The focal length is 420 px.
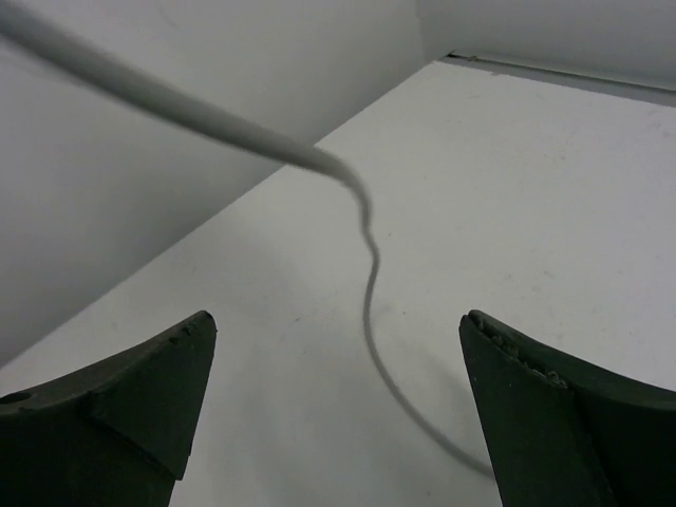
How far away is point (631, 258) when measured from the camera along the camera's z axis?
0.232 metres

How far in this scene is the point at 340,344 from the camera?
25.9cm

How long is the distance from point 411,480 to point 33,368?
32.6cm

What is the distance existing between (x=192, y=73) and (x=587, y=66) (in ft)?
1.335

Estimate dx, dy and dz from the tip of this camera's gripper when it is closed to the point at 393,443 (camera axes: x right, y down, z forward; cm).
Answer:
(2.7, 7.1, 6.0)

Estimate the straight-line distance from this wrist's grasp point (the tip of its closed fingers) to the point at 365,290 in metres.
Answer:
0.133

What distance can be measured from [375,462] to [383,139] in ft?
0.946

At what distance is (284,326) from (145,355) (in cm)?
18.6

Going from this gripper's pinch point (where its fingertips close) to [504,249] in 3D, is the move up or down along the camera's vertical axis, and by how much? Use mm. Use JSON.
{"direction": "up", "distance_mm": 27}

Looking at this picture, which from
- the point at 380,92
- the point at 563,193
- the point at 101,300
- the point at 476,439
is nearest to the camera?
the point at 476,439

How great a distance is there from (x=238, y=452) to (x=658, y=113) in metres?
0.369

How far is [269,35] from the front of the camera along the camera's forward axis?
47.1 cm

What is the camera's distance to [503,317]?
234mm

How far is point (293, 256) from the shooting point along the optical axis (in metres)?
0.329

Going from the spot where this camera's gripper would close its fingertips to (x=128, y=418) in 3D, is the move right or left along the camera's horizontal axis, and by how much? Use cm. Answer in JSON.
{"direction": "left", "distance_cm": 4.4}

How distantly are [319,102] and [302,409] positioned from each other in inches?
16.43

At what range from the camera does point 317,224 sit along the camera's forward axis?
34.5cm

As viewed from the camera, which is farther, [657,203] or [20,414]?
[657,203]

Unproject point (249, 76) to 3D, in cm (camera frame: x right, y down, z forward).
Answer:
(-10.8, -20.8, 47.9)

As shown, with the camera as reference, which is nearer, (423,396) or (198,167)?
(423,396)

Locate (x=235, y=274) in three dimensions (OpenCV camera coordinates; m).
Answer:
(-0.088, 0.014, 0.338)

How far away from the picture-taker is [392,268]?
0.286 meters

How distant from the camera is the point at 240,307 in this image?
31.0 cm

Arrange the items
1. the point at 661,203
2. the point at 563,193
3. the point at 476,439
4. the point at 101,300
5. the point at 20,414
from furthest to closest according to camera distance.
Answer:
the point at 101,300 > the point at 563,193 > the point at 661,203 > the point at 476,439 > the point at 20,414

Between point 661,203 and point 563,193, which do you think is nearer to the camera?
point 661,203

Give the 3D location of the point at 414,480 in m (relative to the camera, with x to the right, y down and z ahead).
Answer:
(0.034, 0.105, 0.194)

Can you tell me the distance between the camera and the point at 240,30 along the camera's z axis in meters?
0.451
